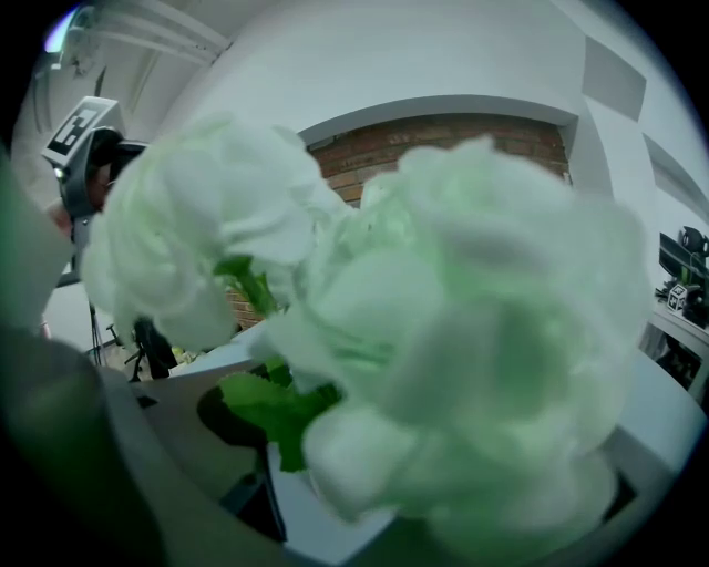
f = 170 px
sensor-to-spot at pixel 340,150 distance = 55 centimeters.
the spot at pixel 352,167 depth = 55 centimeters.
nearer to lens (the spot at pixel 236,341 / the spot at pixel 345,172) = The spot at pixel 236,341.
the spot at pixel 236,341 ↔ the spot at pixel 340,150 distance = 79 centimeters.
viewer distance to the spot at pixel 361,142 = 52 centimeters.
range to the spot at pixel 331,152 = 56 centimeters.
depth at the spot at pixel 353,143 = 53 centimeters.
